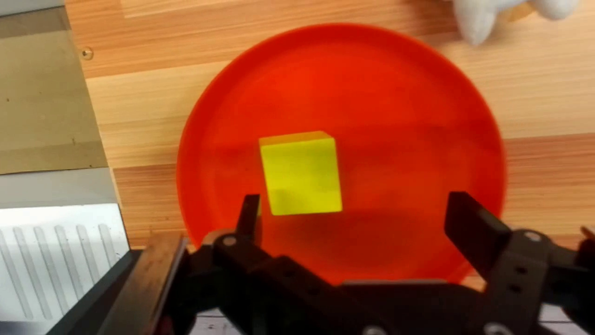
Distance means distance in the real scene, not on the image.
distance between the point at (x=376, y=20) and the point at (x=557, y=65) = 3.9 in
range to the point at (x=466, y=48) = 7.3 in
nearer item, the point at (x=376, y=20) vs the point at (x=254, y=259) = the point at (x=254, y=259)
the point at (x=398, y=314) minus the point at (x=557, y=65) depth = -3.8 in
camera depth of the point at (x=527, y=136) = 7.7 in
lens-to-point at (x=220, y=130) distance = 8.4 in
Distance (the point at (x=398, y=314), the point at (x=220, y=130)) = 6.3 in
